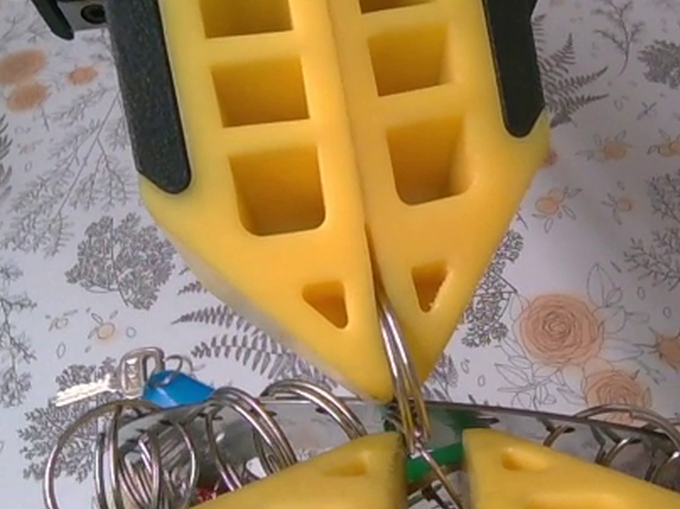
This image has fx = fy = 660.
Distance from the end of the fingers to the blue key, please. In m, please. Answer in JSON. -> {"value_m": 0.250}
